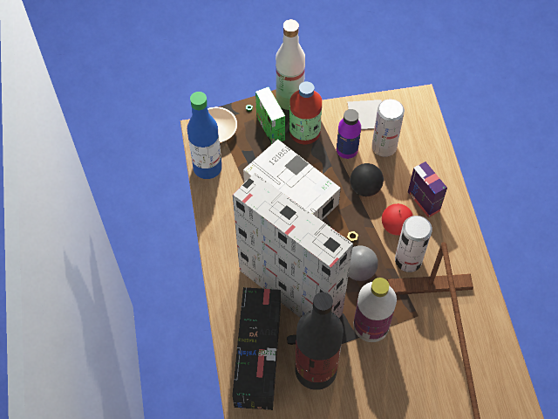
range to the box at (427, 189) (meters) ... 1.67
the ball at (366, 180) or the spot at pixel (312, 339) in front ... spot at pixel (312, 339)
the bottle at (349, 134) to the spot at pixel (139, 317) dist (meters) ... 1.14
